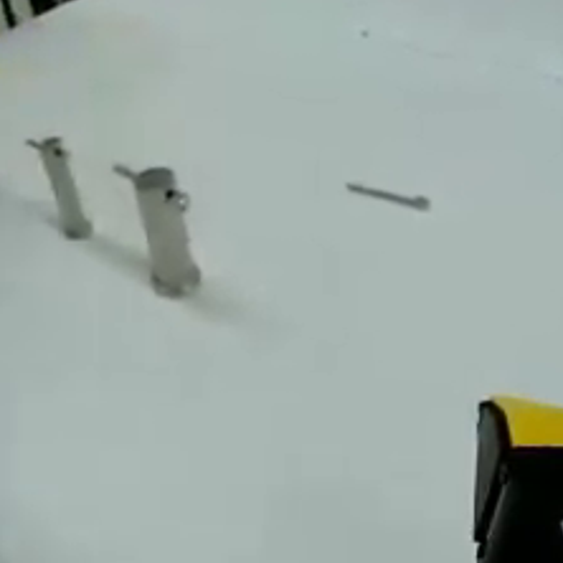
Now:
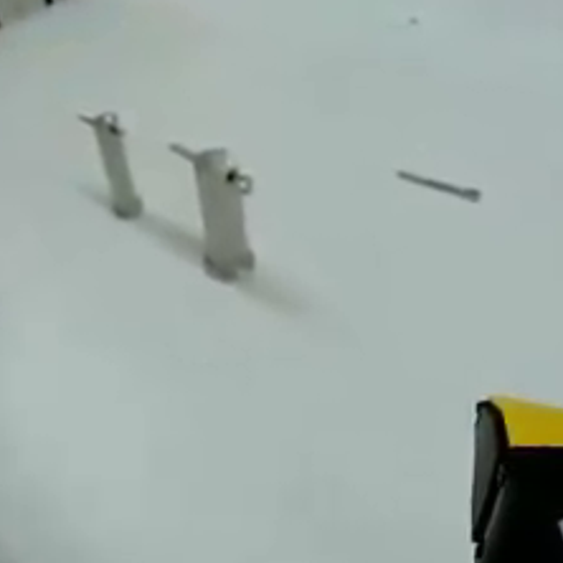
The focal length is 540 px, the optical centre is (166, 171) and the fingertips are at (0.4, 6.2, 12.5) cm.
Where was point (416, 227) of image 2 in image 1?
[371, 237]
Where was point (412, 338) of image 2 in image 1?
[365, 347]
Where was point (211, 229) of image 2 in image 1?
[155, 247]
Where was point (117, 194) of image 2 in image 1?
[67, 216]
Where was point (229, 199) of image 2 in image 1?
[169, 216]
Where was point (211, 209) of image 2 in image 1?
[153, 227]
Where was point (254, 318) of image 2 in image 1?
[206, 334]
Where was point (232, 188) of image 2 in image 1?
[171, 206]
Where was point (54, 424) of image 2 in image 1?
[6, 441]
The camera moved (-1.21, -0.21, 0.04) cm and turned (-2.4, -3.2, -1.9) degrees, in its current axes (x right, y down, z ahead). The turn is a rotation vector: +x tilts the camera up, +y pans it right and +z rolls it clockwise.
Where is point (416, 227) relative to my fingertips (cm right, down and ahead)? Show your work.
Match in image 1: (371, 237)
Lens distortion: too large to triangulate
Depth ≈ 26.7 cm
Right of the camera ≈ 13.4 cm
Down from the camera ≈ 3.0 cm
Offset = (right, down, depth) − fingertips = (13.4, 3.0, 26.7) − (0.4, 6.2, 12.5) = (13.0, -3.2, 14.2) cm
Between the fingers? no
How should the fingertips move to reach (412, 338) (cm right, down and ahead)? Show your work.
Match in image 1: (365, 347)
Lens distortion: too large to triangulate
Depth ≈ 21.3 cm
Right of the camera ≈ 10.9 cm
Down from the camera ≈ 7.4 cm
Offset = (right, down, depth) − fingertips = (10.9, 7.4, 21.3) − (0.4, 6.2, 12.5) = (10.5, 1.2, 8.8) cm
Between the fingers? no
